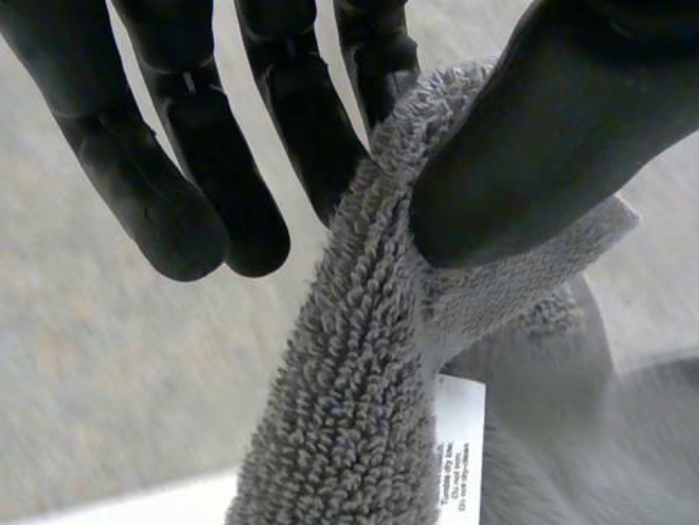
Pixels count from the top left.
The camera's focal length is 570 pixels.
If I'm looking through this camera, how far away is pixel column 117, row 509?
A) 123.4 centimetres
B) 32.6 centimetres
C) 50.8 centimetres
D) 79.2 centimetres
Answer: C
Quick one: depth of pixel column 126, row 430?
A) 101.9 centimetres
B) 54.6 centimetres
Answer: B
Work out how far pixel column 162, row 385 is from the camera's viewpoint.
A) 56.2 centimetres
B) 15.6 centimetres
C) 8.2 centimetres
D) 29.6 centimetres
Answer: A
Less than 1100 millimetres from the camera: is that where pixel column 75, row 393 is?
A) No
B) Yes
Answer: B
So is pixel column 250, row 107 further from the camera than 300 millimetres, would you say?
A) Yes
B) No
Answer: A
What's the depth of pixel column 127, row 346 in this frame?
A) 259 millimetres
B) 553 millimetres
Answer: B
